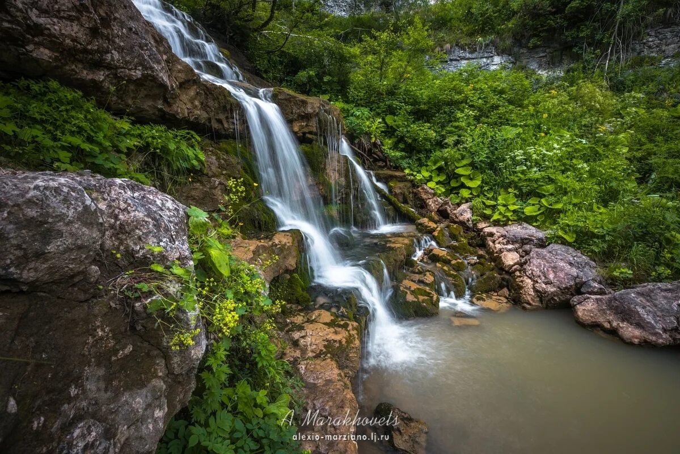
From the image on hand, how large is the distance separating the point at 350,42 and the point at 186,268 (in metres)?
17.3

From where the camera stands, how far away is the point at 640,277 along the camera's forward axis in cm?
545

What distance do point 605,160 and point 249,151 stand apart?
8.97 meters

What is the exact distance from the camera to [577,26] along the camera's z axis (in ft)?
45.4

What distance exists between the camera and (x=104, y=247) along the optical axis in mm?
1654

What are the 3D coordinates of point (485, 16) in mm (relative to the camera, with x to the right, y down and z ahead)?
(8008, -11600, 16194)

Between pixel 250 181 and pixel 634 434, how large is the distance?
235 inches

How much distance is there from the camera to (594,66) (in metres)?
13.4

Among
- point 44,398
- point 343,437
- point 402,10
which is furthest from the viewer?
point 402,10

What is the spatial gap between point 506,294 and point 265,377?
532 cm

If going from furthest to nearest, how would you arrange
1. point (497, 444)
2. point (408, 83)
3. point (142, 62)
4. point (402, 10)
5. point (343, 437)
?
point (402, 10) → point (408, 83) → point (142, 62) → point (497, 444) → point (343, 437)

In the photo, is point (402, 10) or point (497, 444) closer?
point (497, 444)

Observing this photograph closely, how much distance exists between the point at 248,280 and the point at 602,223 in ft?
24.0

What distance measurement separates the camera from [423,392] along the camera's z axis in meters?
3.70

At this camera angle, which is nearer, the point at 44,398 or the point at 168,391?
the point at 44,398

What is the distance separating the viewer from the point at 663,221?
226 inches

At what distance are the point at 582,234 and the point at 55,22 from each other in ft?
29.4

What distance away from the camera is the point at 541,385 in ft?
12.8

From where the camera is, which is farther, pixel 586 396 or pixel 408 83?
pixel 408 83

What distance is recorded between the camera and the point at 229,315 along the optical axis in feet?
6.37

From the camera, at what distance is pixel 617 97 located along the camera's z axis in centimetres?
1134

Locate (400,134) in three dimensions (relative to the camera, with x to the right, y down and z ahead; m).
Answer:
(1.97, -3.02, 9.54)

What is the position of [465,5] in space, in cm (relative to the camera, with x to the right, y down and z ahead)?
(744, -1310, 1735)
